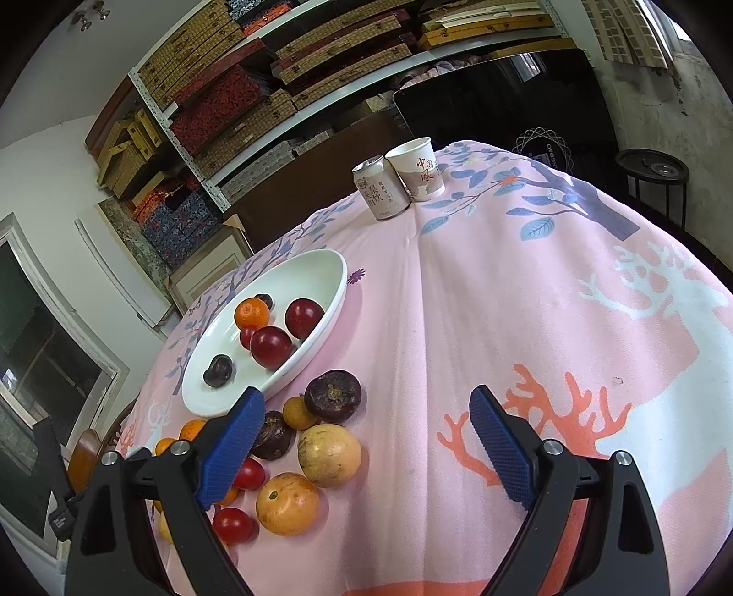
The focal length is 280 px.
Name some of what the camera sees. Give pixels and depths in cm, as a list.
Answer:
- dark panel (544,151): 83.9 cm
- pale can (379,188): 37.8 cm
- paper cup (418,170): 35.0 cm

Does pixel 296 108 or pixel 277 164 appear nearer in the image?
pixel 296 108

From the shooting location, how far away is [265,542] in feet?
0.45

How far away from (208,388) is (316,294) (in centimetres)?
17.8

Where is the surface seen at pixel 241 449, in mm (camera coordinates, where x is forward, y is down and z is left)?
(85, 48, 45)

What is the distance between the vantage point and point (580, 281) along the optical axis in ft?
0.51

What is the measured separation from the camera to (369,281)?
30.4 cm

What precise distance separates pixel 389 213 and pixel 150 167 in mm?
1565

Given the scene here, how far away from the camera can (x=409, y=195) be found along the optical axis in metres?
0.41

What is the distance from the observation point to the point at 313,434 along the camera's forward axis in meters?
0.15

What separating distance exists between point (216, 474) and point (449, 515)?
10.8 centimetres

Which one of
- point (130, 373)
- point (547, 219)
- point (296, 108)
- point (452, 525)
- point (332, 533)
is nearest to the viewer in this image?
point (452, 525)

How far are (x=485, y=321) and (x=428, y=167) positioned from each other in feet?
0.88

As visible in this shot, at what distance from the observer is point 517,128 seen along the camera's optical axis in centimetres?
81.5

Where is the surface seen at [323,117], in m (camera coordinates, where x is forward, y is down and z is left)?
(1.039, -0.880, 0.201)

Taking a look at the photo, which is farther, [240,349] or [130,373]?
[130,373]

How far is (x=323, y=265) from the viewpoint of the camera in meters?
0.34

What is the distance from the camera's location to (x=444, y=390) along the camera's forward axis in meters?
0.16
